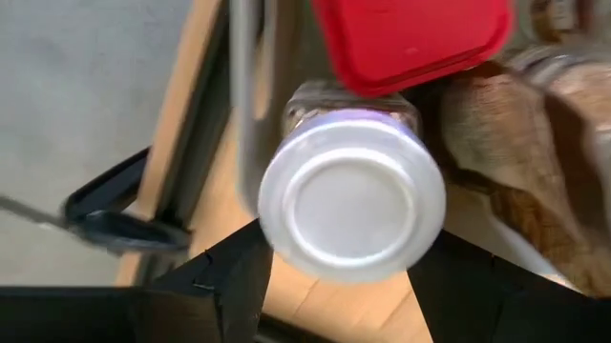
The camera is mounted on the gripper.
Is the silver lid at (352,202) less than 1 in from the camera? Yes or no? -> no
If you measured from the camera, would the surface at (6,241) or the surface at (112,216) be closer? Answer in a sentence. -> Of the surface at (6,241) and the surface at (112,216), the camera is closer to the surface at (112,216).
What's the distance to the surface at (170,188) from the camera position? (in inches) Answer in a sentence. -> The surface at (170,188) sits 7.6 in from the camera.
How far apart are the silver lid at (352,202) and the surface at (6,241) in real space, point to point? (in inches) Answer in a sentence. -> The real-world distance between the silver lid at (352,202) and the surface at (6,241) is approximately 70.0 in.
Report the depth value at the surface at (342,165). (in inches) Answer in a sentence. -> The estimated depth of the surface at (342,165) from the camera is 2.6 in.
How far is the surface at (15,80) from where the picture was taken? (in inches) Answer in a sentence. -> The surface at (15,80) sits 39.7 in from the camera.
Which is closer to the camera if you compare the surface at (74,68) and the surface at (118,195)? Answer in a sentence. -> In the depth comparison of the surface at (74,68) and the surface at (118,195), the closer one is the surface at (118,195).
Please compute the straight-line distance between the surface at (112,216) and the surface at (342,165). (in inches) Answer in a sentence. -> The straight-line distance between the surface at (112,216) and the surface at (342,165) is 6.8 in.
